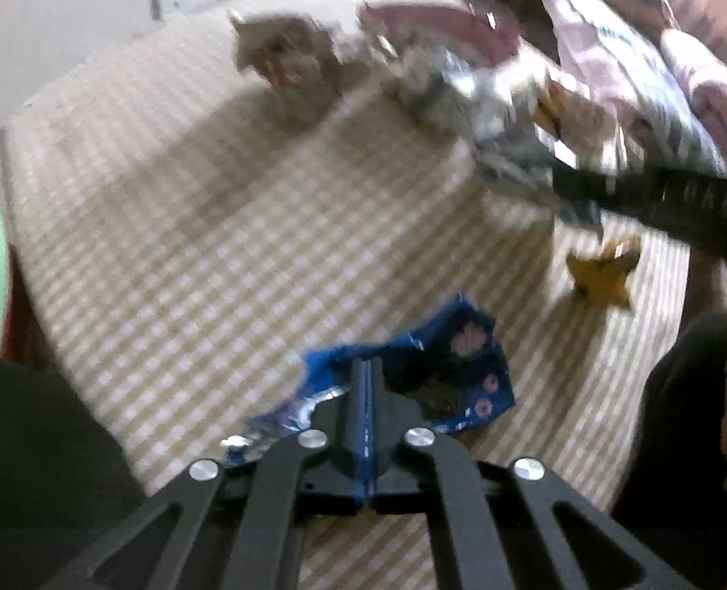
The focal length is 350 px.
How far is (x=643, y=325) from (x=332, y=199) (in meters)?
0.237

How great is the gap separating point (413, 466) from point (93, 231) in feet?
0.619

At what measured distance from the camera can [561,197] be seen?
15.5 cm

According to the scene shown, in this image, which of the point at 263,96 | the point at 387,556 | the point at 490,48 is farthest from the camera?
the point at 490,48

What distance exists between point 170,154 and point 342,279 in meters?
0.128

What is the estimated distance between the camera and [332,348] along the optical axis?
152mm

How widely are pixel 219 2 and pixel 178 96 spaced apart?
0.171m

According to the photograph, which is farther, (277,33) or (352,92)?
(352,92)

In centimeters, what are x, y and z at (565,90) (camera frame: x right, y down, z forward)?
(16.8, -17.0, 21.9)

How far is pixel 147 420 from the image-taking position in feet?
0.409

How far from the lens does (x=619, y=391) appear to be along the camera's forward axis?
0.175 m

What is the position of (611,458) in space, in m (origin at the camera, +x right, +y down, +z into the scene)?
(0.152, 0.103, 0.158)

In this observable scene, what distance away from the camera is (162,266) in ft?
0.491

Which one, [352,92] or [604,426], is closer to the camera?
[604,426]

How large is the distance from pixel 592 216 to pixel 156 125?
0.262m

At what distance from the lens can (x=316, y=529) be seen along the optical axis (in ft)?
0.407

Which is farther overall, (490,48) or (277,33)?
(490,48)

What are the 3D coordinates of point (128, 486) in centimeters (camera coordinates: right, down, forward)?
(-9.8, 8.1, 10.5)

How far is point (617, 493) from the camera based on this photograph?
15.1cm

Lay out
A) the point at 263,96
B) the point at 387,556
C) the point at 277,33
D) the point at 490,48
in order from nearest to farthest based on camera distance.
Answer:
the point at 387,556 → the point at 277,33 → the point at 263,96 → the point at 490,48

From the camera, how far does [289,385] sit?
0.473ft

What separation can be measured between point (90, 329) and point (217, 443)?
0.273 feet

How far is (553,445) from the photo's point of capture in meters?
0.156
